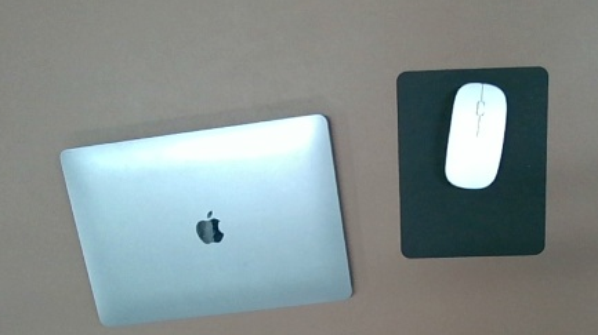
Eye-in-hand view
I'd like to know the width of the silver laptop near (207, 222).
Answer:
21.0cm.
The mouse near (475, 144) width?
Answer:
5.9cm.
Please estimate the real-world length of the silver laptop near (207, 222), taking its longest visible dimension.
Answer:
30.5cm.
Depth estimate for the silver laptop near (207, 222), please.
Answer:
60.8cm.
